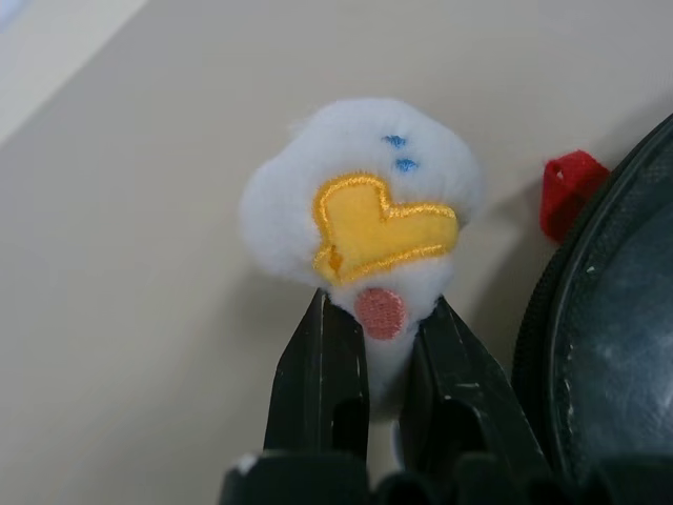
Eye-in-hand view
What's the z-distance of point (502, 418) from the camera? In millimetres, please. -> about 61 mm
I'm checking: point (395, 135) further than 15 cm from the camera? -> nope
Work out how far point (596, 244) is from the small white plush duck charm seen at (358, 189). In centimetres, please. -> about 6.0 cm
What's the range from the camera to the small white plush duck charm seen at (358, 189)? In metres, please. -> about 0.076 m
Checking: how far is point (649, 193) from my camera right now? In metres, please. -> about 0.098 m
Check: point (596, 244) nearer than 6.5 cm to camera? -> nope
